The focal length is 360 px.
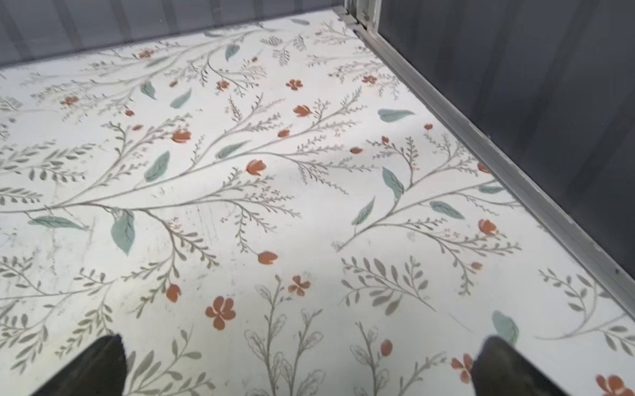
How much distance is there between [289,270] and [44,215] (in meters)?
0.17

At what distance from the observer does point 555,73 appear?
10.63 inches

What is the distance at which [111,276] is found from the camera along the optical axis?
0.715 ft

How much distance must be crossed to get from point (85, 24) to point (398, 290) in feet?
1.43

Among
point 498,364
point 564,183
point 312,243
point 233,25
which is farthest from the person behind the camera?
point 233,25

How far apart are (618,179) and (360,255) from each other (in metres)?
0.19

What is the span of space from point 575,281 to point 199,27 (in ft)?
1.47

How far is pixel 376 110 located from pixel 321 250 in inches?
5.65

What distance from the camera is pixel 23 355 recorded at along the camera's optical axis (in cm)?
19.0

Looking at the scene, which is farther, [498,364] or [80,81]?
[80,81]

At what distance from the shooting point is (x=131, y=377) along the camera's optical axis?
187 millimetres

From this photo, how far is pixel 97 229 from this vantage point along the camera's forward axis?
238 millimetres

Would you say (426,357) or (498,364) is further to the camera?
(426,357)

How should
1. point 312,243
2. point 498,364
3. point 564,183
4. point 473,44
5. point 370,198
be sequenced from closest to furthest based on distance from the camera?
point 498,364 < point 312,243 < point 370,198 < point 564,183 < point 473,44

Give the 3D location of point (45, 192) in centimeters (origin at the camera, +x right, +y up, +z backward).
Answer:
(-19.9, 0.4, -25.5)

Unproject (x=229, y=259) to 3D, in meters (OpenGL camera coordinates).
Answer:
(-0.055, -0.035, -0.227)

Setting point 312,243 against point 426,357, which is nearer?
point 426,357

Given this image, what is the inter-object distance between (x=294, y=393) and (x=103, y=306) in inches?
4.59

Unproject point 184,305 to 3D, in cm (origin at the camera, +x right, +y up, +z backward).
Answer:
(-7.6, -5.6, -20.9)

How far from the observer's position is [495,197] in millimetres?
262

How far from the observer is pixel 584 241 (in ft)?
0.83

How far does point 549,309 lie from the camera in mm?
214

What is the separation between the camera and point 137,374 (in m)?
0.19
